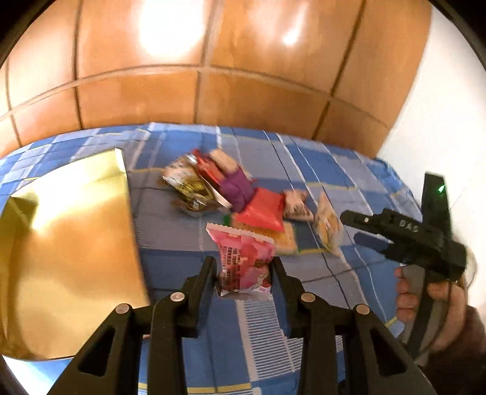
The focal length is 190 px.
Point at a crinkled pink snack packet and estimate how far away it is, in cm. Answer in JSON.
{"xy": [247, 252], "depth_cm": 10.5}
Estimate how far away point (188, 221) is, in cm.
24.6
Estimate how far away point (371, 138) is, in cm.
59.4
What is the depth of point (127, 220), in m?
0.22
